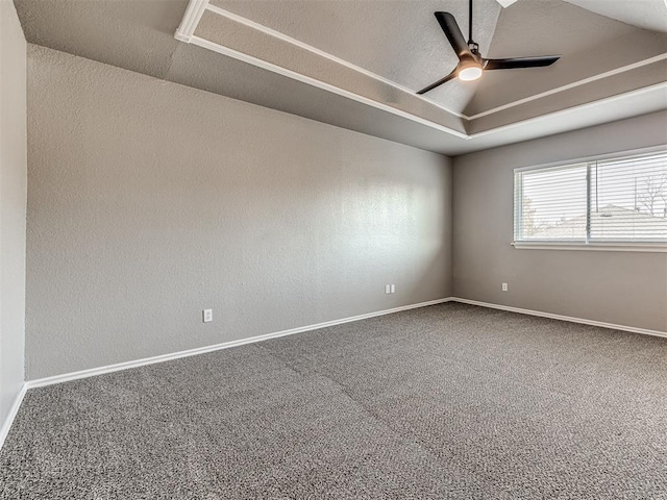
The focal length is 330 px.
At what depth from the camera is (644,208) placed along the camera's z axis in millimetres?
3746

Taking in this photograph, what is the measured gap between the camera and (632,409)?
6.80 feet

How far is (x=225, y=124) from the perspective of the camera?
3230 millimetres

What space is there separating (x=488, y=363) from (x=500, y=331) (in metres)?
1.11

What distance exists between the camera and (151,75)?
9.21ft

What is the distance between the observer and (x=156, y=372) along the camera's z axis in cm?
265

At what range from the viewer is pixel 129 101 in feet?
8.97

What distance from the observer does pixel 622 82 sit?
3.15 meters

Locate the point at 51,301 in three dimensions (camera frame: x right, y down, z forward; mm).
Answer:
(-2090, 382, 2447)

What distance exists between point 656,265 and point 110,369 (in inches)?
216

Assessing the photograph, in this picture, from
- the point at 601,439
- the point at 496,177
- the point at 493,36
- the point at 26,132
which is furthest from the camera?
the point at 496,177

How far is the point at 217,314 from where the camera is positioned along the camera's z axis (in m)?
3.22

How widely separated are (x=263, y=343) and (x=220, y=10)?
2.88 meters

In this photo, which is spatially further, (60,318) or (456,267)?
(456,267)

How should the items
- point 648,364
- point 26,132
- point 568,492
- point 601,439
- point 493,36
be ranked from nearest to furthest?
1. point 568,492
2. point 601,439
3. point 26,132
4. point 648,364
5. point 493,36

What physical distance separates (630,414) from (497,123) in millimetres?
3339

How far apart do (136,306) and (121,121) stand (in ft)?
5.04

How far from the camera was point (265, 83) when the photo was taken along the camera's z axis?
2.94 m

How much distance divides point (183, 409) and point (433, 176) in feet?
15.2

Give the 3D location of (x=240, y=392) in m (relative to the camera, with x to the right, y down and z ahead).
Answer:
(-0.65, 1.00, 2.31)

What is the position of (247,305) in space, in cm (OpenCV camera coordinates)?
(-89, 58, 341)

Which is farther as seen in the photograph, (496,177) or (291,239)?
(496,177)

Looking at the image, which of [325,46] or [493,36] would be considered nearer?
[325,46]
